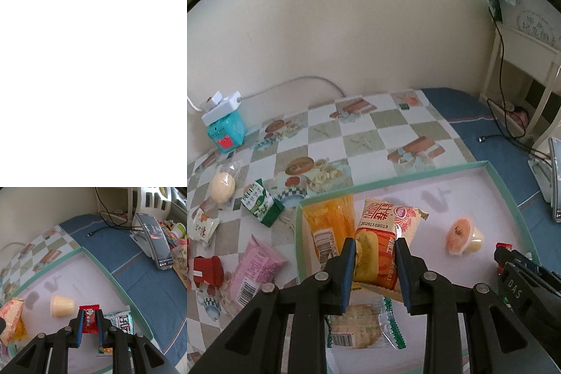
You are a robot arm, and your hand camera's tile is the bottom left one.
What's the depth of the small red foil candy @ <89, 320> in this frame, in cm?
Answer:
Looks like 10.5 cm.
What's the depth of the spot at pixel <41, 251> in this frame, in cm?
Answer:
Looks like 26.3 cm.
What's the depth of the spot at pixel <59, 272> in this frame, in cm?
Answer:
Looks like 20.2 cm.
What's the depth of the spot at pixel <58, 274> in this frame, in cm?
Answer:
Looks like 19.9 cm.
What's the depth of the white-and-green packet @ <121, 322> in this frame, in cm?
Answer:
Looks like 11.2 cm.
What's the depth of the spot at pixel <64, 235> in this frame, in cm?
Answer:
Looks like 28.5 cm.
